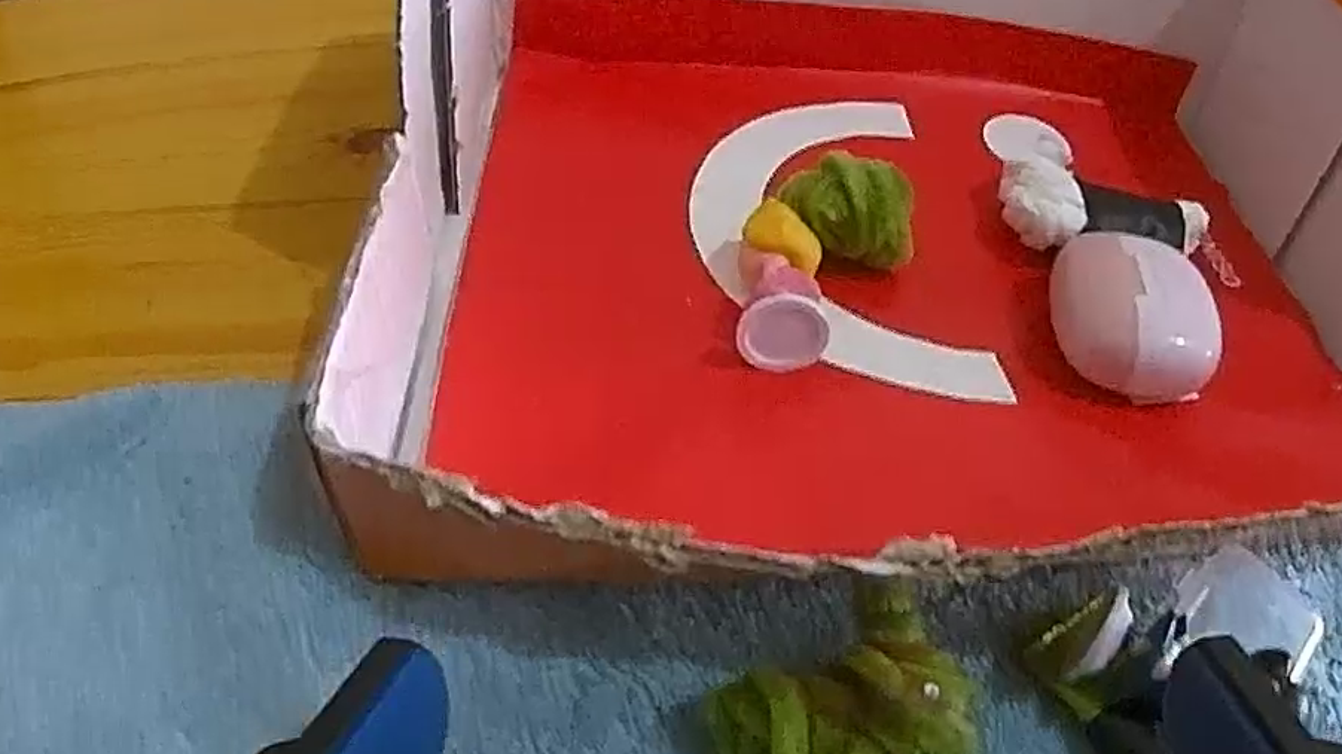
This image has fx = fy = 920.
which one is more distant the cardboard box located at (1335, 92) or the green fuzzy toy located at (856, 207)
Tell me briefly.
Farther: the cardboard box
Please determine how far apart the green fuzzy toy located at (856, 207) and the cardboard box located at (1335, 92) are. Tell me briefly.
roughly 0.177 meters
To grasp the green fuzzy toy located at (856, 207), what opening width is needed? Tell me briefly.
0.034 meters or so.
